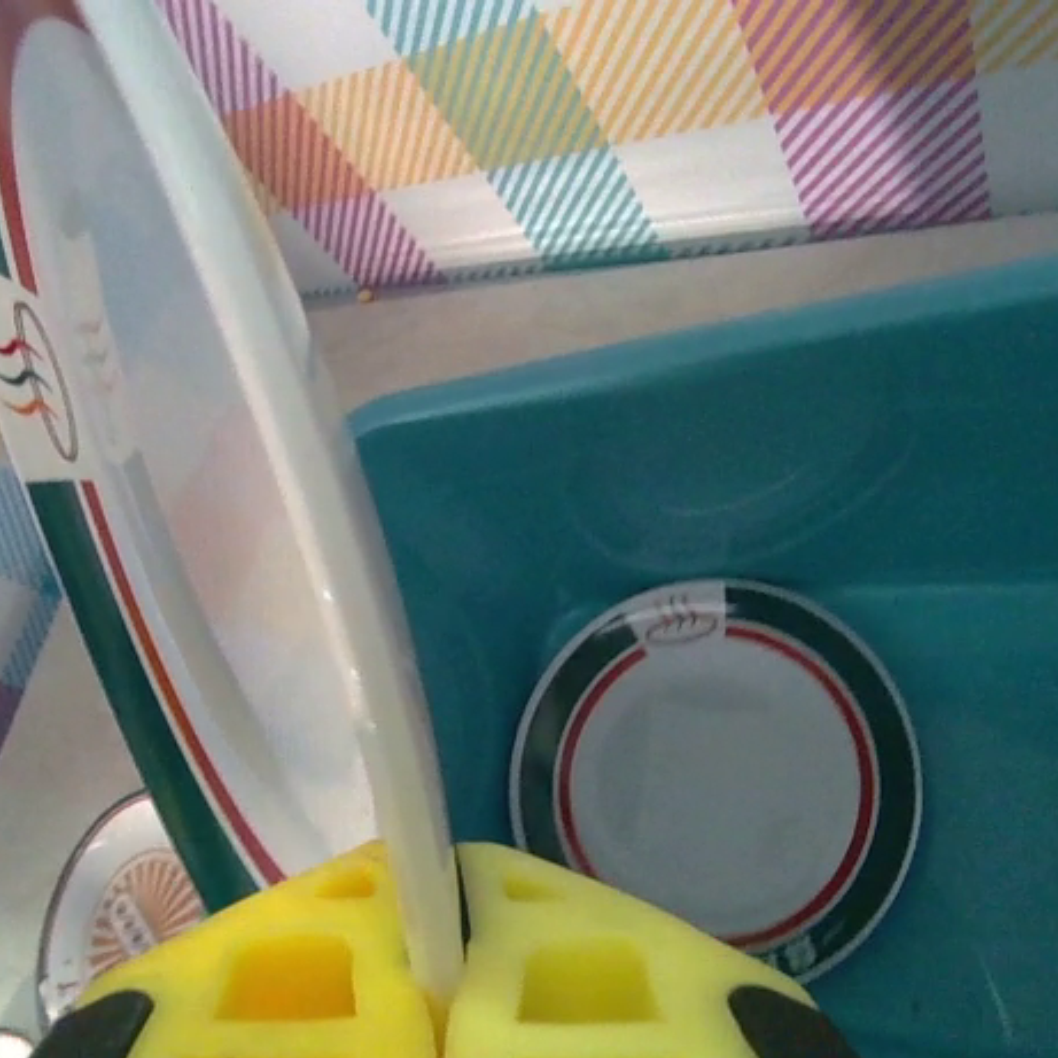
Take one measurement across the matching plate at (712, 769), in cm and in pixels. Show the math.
True size ≈ 17.3 cm
Opposite edges: (549, 668), (914, 843)
Size in the image = √((914 - 549)² + (843 - 668)²) = 405 px
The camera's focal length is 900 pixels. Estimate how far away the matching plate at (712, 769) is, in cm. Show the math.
Distance = focal length × true size / size in the image = 900 × 17.3 / 405 = 38.4 cm
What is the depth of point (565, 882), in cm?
8.1
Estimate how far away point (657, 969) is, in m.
0.067
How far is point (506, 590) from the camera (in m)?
0.440
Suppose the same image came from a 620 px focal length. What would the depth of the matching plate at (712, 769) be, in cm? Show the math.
Distance = focal length × true size / size in the image = 620 × 17.3 / 405 = 26.5 cm
